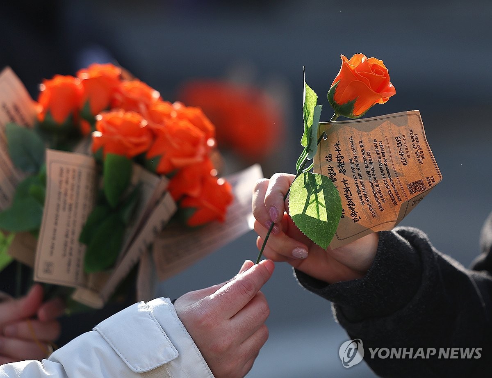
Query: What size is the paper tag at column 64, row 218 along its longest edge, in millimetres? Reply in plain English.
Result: Tip to tip, the paper tag at column 64, row 218 measures about 126mm.
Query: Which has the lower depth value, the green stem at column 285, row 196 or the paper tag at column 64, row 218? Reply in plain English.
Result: From the camera's viewpoint, the closer of the green stem at column 285, row 196 and the paper tag at column 64, row 218 is the green stem.
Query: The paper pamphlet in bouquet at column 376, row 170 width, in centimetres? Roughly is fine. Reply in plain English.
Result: The breadth of the paper pamphlet in bouquet at column 376, row 170 is about 9cm.
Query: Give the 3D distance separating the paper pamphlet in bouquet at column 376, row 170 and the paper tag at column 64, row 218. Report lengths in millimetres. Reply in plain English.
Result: The paper pamphlet in bouquet at column 376, row 170 and the paper tag at column 64, row 218 are 311mm apart.
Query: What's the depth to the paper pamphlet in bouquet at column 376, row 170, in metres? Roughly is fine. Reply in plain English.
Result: Measured from the camera, the paper pamphlet in bouquet at column 376, row 170 is 0.64m away.
